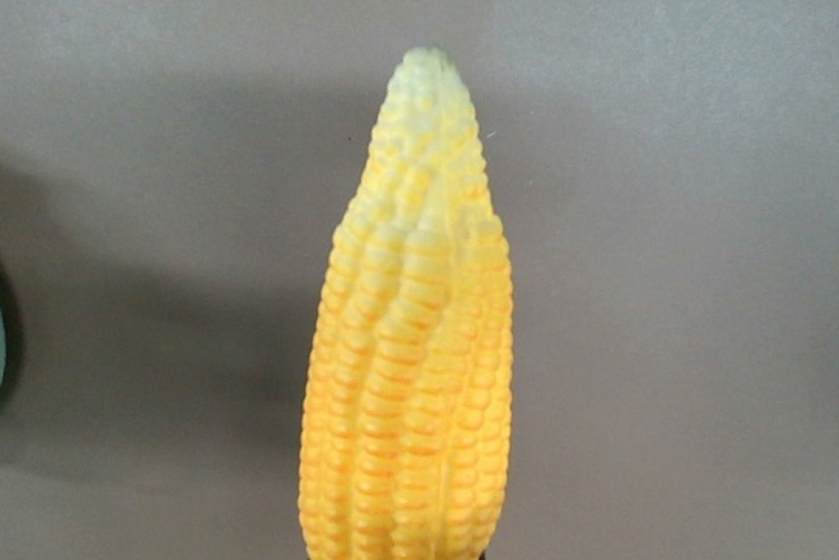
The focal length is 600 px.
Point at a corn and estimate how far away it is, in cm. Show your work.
Position in the image: (406, 428)
Edges: (308, 383), (510, 390)
Apparent size = √((510 − 308)² + (390 − 383)²) = 202 px
Actual size ≈ 4.2 cm
Depth = focal length × actual size ÷ apparent size = 600 × 4.2 ÷ 202 = 12.5 cm
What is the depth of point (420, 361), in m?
0.112
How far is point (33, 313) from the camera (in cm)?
41.6
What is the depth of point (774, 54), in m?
0.288
